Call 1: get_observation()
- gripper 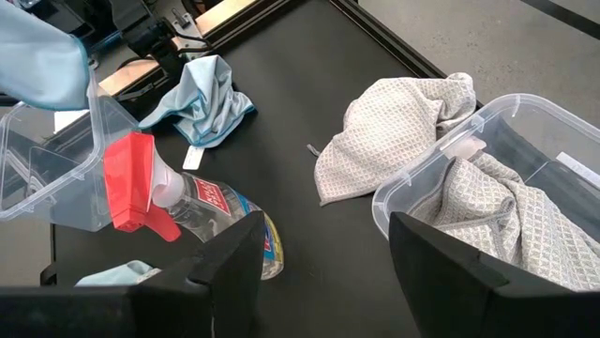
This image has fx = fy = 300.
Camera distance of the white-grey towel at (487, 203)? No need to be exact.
277 mm
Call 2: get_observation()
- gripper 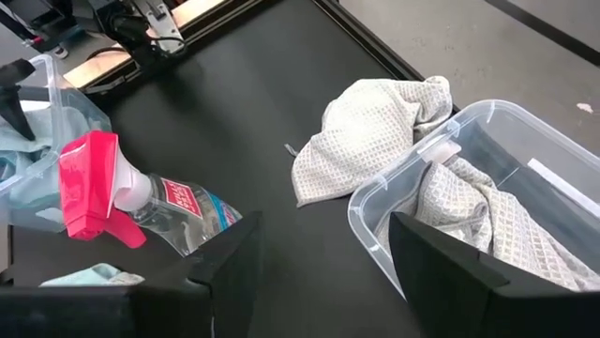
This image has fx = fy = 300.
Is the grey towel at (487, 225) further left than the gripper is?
no
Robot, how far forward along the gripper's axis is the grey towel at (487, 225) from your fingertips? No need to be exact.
141 mm
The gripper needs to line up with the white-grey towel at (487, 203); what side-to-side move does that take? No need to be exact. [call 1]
right 161 mm
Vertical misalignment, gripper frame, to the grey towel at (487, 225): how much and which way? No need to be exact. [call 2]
down 86 mm
